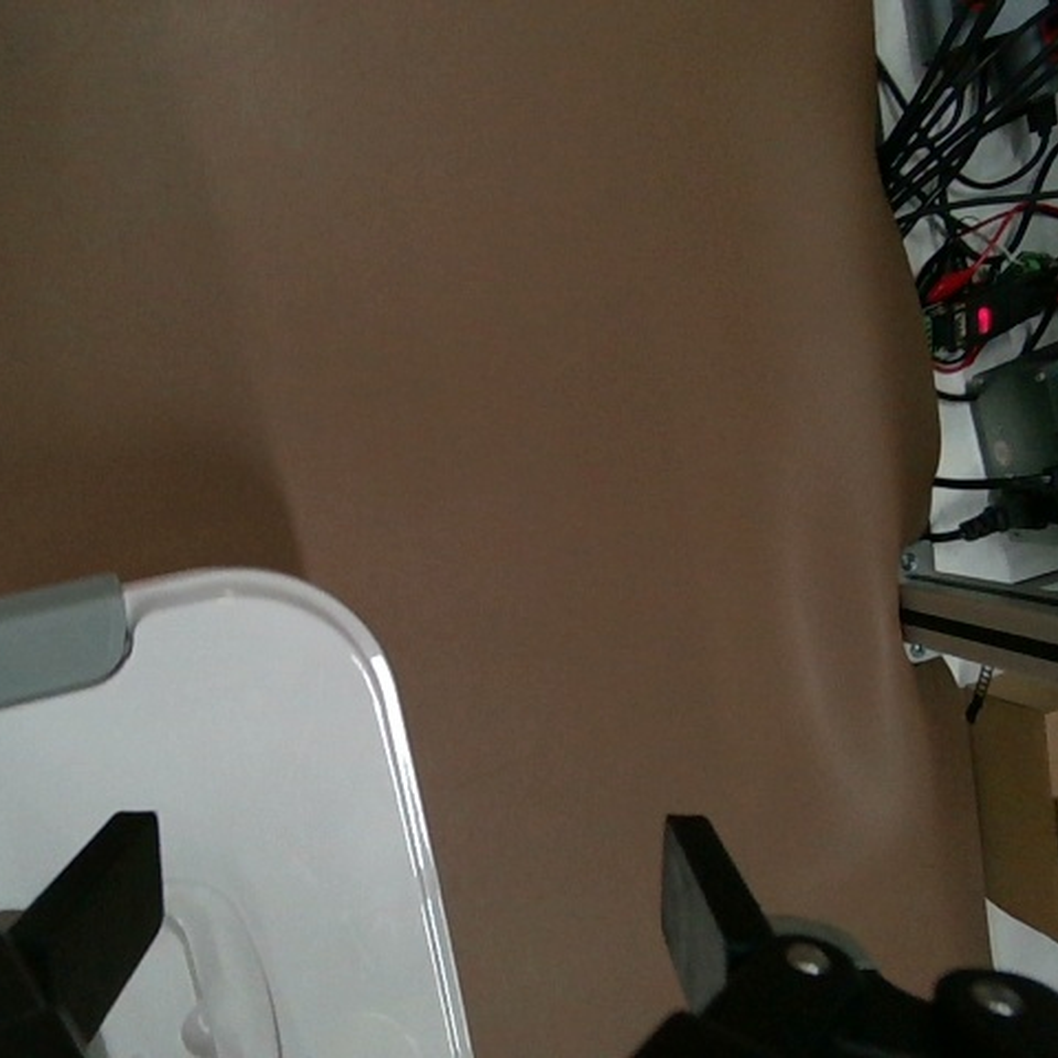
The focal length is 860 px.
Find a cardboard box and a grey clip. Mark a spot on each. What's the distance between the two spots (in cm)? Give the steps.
Cardboard box: pixel (1054, 818), depth ≈ 53.9 cm
Grey clip: pixel (18, 640), depth ≈ 27.5 cm
Gap across the image ≈ 54.0 cm
Depth gap = 53.9 - 27.5 = 26.4 cm
Distance = sqrt(gap across the image^2 + depth gap^2) = sqrt(54.0^2 + 26.4^2) = 60.1 cm
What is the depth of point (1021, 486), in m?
0.543
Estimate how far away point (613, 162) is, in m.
0.477
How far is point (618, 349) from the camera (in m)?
0.487
